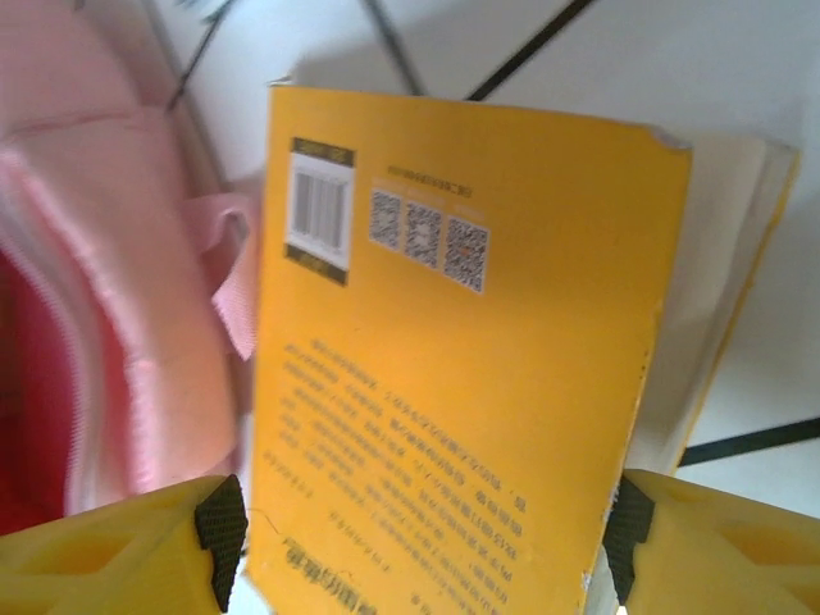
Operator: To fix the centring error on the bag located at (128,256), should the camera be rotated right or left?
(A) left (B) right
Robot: (A) left
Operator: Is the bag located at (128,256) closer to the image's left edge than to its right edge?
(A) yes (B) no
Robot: (A) yes
